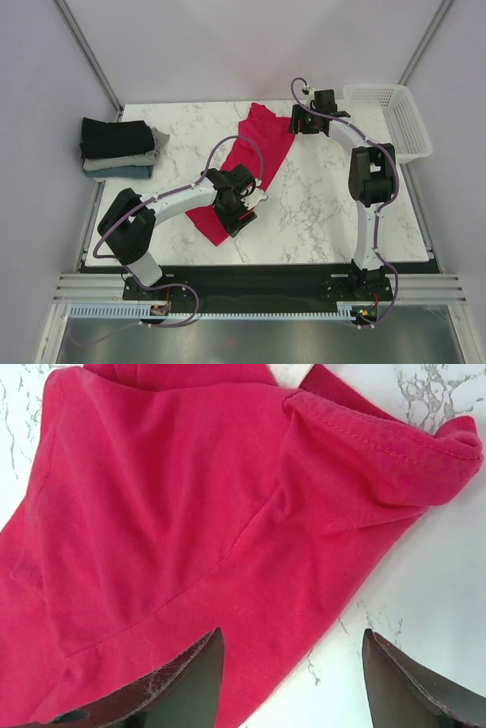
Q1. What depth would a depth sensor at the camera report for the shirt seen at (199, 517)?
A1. 217 mm.

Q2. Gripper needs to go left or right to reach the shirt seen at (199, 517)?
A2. Left.

